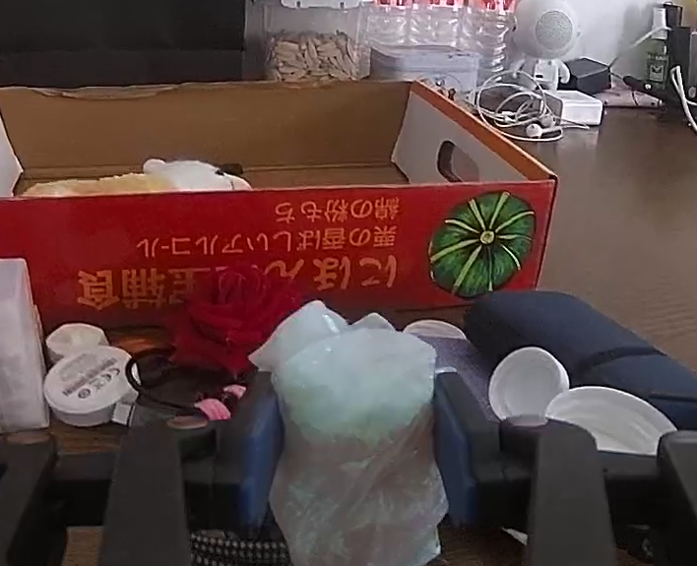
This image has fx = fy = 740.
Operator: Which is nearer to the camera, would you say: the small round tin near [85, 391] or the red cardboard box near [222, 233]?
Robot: the small round tin
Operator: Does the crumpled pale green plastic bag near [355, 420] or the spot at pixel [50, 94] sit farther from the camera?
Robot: the spot at pixel [50, 94]
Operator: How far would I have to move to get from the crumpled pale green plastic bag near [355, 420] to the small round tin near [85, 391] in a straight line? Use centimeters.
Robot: 19 cm
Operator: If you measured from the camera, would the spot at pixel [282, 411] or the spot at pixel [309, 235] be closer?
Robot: the spot at pixel [282, 411]
